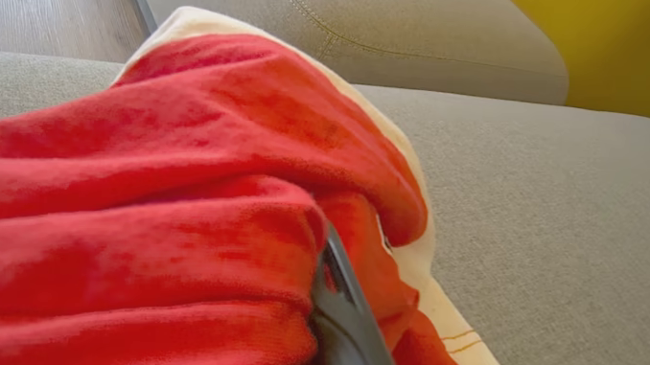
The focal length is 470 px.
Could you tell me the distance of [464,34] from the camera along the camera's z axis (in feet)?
2.002

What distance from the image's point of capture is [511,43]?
670 mm

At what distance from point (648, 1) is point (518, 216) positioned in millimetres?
610

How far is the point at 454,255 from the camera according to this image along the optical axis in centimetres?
26.0

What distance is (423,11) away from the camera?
58.1 cm

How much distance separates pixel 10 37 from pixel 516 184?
826mm

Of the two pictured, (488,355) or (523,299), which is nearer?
(488,355)

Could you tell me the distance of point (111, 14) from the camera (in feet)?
3.023

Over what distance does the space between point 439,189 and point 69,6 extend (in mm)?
883

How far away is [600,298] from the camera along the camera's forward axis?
28.8 cm

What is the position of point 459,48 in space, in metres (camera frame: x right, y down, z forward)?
(0.170, -0.169, 0.600)

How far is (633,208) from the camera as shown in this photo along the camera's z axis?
0.397 meters

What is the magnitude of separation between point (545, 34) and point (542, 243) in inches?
23.93

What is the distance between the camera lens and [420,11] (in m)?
0.577

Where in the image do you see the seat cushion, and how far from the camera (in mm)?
(638, 273), 326 mm

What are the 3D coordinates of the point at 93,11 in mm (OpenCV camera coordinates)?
(-460, -340, 896)
